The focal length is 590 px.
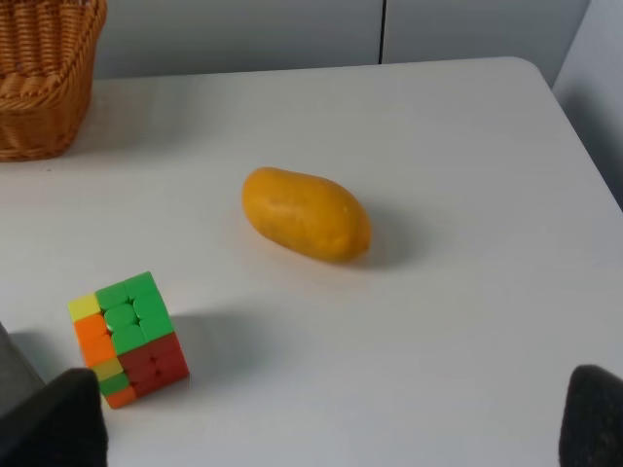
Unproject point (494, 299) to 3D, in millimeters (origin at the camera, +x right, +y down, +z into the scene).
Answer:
(135, 48, 446)

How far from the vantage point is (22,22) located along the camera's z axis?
594 millimetres

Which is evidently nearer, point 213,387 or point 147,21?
point 213,387

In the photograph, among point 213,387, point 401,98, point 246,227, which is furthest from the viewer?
point 401,98

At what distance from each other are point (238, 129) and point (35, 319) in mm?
249

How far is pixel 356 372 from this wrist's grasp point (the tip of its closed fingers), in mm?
294

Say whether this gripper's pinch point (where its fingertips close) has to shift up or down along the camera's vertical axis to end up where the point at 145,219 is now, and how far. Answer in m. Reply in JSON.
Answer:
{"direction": "up", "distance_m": 0.042}

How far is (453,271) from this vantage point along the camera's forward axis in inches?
18.22

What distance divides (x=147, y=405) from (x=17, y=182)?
254 mm

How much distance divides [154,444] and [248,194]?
193mm

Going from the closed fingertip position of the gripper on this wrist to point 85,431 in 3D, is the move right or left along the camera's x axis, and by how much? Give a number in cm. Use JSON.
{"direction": "left", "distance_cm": 4.7}

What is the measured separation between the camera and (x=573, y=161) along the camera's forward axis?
546 mm

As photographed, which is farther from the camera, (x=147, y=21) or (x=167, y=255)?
(x=147, y=21)

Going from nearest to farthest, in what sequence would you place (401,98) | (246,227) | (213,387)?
(213,387), (246,227), (401,98)

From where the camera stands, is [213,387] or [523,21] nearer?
[213,387]

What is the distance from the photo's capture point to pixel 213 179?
526mm

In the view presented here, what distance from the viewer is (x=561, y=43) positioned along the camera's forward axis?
2.351 feet

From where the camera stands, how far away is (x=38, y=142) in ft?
1.708

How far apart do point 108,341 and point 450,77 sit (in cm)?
44.7

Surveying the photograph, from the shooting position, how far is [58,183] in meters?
0.520

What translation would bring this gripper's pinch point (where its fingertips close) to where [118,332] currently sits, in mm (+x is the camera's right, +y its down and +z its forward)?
(-119, 28, 235)

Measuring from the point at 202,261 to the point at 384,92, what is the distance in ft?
0.890

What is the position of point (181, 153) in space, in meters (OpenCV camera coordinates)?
(-0.122, -0.075, 0.548)

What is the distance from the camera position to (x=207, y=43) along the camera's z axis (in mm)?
687

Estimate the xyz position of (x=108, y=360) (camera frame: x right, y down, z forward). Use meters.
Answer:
(-0.118, 0.073, 0.344)

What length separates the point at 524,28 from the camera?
0.699m

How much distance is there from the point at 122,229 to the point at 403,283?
232mm
